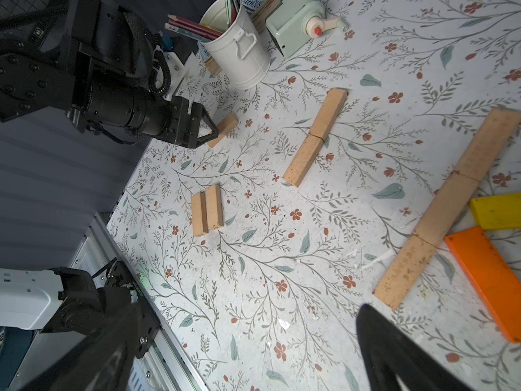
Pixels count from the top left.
When listing objects in order starting from the image's right edge, does the orange block at x=497, y=283 come before or after the gripper?
a: before b: after
a
Suppose the picture is mirrored top-to-bottom. Is the mint green pencil sharpener at x=294, y=25 then to the right or left of the orange block at x=497, y=283?
a: left b: right
a
Suppose we store range-from-camera for the mint green pencil sharpener at x=294, y=25 and the orange block at x=497, y=283. Which gets the maximum of the two ranges, the orange block at x=497, y=283 or the mint green pencil sharpener at x=294, y=25?
a: the orange block b: the mint green pencil sharpener
b
Suppose the image is a map with north at the top. Is the mint green pencil sharpener at x=294, y=25 north of the orange block at x=497, y=283?
a: no b: yes
b
